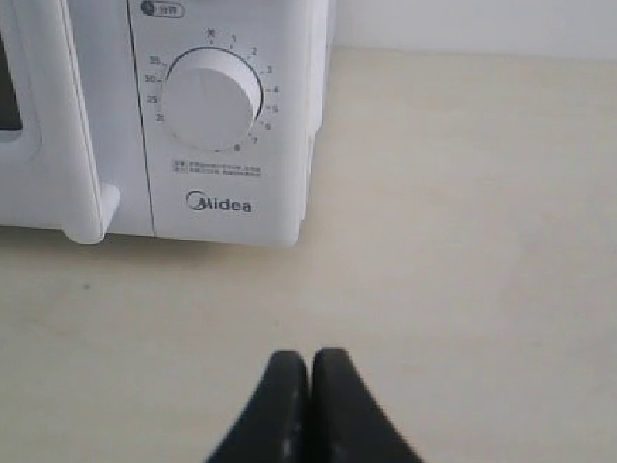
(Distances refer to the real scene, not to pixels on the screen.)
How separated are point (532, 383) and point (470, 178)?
0.604 ft

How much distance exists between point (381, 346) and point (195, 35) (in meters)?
0.176

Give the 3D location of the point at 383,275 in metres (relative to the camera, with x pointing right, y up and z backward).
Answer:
(0.043, -0.025, -0.398)

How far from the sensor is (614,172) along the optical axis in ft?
1.641

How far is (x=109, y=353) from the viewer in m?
0.343

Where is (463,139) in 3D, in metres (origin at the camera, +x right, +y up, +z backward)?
(0.119, 0.071, -0.533)

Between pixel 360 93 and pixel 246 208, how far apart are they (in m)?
0.254

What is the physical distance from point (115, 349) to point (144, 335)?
0.016 metres

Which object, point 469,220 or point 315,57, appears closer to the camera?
point 315,57

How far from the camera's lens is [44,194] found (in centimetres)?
35.4

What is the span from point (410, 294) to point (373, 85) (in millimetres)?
269

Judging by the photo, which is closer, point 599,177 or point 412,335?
point 412,335

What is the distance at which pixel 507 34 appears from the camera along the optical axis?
2.120 ft

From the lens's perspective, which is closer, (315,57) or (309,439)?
(309,439)

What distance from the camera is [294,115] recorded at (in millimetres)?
339

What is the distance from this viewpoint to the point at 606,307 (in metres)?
0.386

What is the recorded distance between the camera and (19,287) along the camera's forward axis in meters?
0.377

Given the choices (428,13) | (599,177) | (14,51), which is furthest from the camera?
(428,13)

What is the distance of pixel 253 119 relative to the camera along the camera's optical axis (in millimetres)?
330

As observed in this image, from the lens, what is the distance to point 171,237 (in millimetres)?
388

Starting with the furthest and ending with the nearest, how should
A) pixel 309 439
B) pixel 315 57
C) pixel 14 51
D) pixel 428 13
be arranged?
pixel 428 13 → pixel 315 57 → pixel 14 51 → pixel 309 439

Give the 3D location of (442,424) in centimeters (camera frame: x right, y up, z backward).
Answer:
(6.1, -8.7, -31.8)
